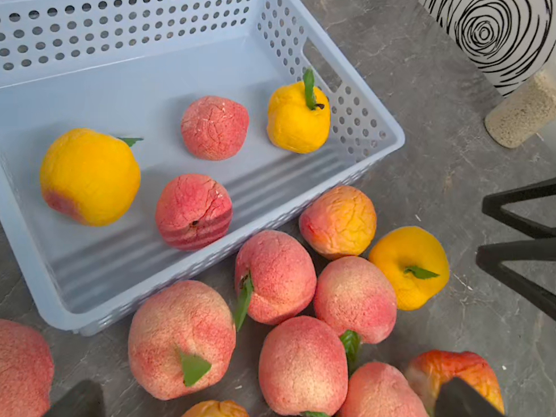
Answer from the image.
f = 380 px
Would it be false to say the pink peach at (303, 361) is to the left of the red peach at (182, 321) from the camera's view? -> yes
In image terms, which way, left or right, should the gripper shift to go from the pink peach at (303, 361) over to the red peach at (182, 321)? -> left
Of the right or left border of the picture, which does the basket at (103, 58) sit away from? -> right
